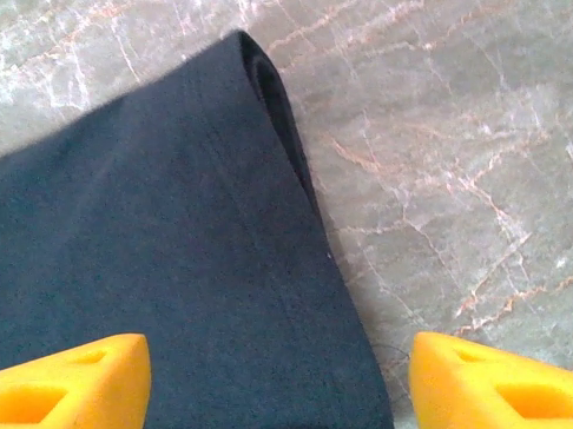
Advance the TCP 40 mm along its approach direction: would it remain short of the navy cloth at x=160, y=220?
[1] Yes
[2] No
[1] Yes
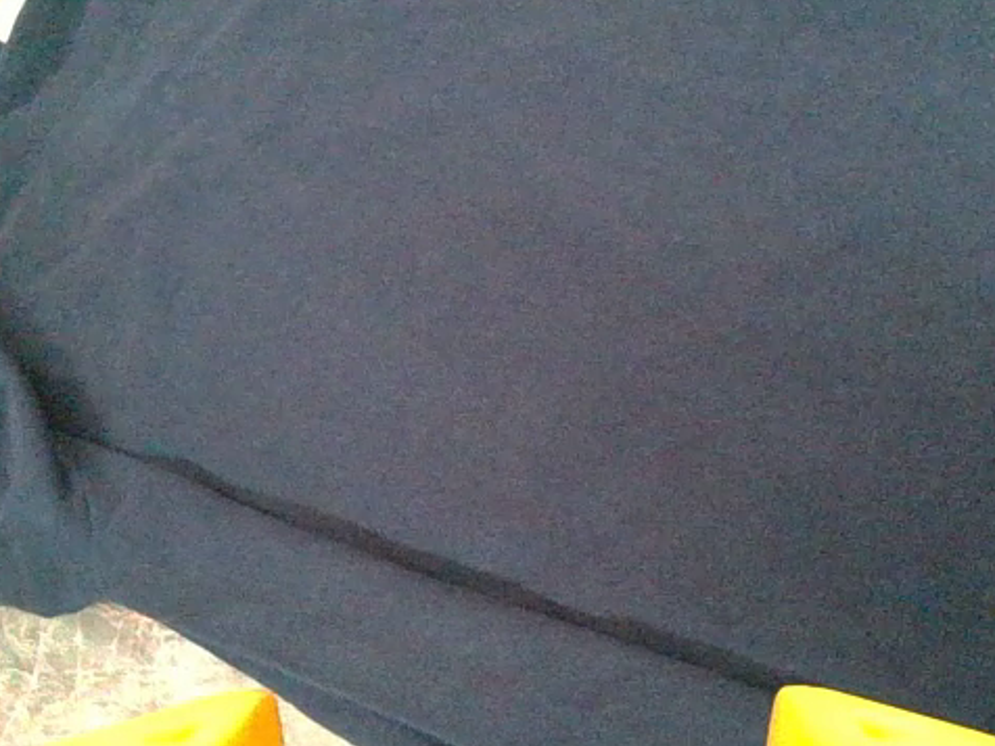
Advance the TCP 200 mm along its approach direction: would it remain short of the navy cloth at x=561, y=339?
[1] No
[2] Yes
[1] No
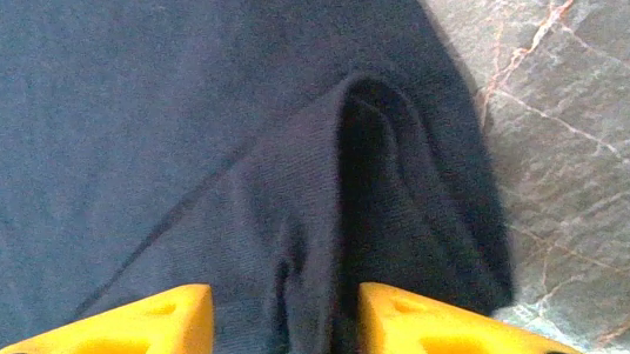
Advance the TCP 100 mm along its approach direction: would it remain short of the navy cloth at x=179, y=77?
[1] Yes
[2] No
[2] No
